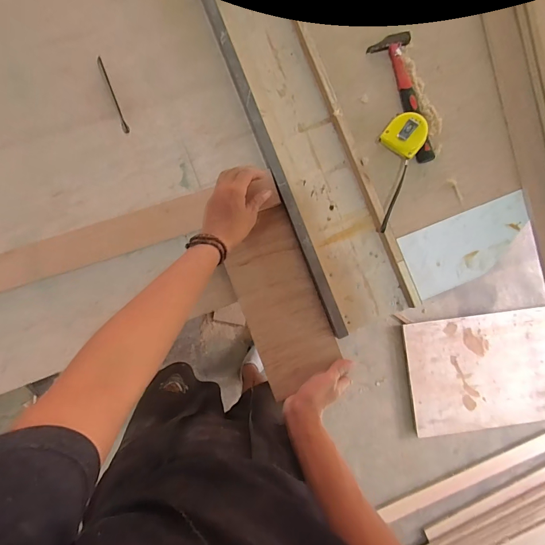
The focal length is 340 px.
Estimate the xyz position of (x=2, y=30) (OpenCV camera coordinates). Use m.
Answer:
(-0.492, -0.441, 0.611)

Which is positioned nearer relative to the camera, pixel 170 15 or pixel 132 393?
pixel 132 393

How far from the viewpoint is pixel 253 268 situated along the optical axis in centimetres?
58.2

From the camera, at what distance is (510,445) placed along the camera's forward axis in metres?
1.503

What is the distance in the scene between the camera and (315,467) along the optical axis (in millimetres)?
453

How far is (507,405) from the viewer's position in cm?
152.6

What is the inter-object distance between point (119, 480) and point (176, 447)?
0.083 m

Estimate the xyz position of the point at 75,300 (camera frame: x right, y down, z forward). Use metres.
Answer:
(-0.351, 0.051, 0.597)

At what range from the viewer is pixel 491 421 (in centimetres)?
152.2

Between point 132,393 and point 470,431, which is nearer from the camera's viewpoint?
point 132,393

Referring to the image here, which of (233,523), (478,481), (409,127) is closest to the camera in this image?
(233,523)

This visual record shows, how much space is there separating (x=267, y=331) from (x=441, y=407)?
1305 mm

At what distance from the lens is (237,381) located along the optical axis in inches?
57.45

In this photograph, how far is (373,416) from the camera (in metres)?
1.488

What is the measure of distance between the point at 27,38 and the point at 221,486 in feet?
2.629

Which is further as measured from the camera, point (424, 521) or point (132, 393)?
point (424, 521)

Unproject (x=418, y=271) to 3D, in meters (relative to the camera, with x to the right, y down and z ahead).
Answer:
(0.268, -0.002, 0.616)

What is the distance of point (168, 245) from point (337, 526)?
1.596 ft

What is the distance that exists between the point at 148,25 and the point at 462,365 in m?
1.663

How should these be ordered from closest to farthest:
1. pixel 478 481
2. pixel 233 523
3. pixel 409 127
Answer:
pixel 233 523 → pixel 409 127 → pixel 478 481

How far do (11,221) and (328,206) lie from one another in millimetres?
553

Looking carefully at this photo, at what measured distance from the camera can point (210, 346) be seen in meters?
1.487

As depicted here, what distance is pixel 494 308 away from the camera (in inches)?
62.99
